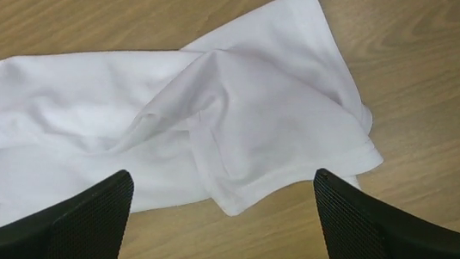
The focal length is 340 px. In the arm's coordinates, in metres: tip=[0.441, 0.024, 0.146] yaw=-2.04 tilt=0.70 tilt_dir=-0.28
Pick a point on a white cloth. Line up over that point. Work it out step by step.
White cloth: pixel (233, 117)
Spot straight below the gripper: (246, 136)
Gap right in the picture: about -0.009 m
Gap up in the picture: about 0.013 m
Picture right, in the arm's axes = (cos(yaw), sin(yaw)) = (cos(-2.04), sin(-2.04)) = (-0.452, -0.892)
Picture up, in the arm's axes = (-sin(yaw), cos(yaw)) = (0.892, -0.452)
Move = gap right * picture right + gap up * picture up = -0.009 * (-0.452, -0.892) + 0.013 * (0.892, -0.452) = (0.016, 0.002) m
Goal = tip + move = (0.441, 0.024) + (0.016, 0.002) = (0.457, 0.026) m
Distance to move = sqrt(0.016^2 + 0.002^2) = 0.016 m
Lined up before moving (within 0.02 m)? 0.016 < 0.02, so yes
